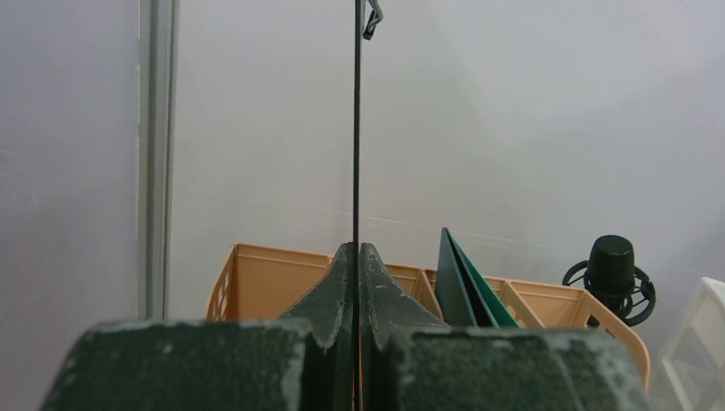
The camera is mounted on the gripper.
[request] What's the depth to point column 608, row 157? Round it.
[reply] 53cm
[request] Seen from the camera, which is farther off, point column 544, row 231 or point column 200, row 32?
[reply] point column 544, row 231
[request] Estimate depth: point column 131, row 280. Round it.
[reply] 50cm
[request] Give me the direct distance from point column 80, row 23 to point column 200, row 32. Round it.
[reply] 15cm
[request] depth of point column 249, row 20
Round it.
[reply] 45cm
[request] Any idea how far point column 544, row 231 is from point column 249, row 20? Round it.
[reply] 49cm
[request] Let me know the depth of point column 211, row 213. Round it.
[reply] 53cm
